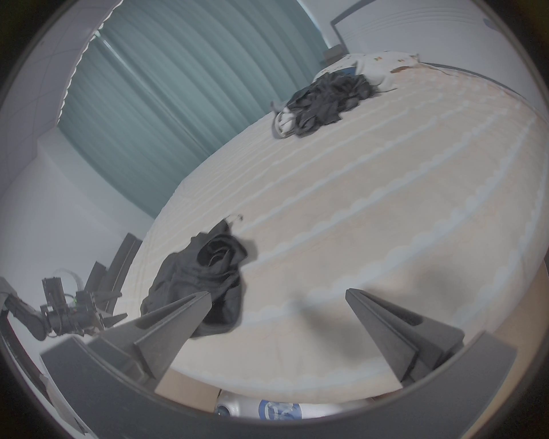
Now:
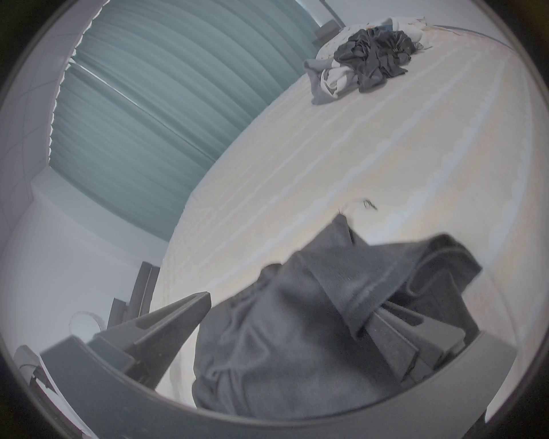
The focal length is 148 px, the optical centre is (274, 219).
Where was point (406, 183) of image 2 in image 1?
[259, 211]
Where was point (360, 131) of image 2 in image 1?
[269, 171]
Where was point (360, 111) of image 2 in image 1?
[281, 155]
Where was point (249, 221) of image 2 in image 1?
[202, 216]
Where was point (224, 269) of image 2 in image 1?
[182, 242]
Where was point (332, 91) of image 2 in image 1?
[281, 131]
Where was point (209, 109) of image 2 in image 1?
[212, 108]
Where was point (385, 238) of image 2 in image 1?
[236, 235]
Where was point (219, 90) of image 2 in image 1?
[224, 92]
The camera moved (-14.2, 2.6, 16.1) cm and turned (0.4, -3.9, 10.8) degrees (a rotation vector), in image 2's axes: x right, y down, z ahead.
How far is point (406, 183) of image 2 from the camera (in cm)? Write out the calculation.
In image 1: (259, 211)
Lens distortion: too large to triangulate
Depth ~ 11.4 cm
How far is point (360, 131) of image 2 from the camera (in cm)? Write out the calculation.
In image 1: (269, 171)
Lens distortion: too large to triangulate
Depth ~ 18.8 cm
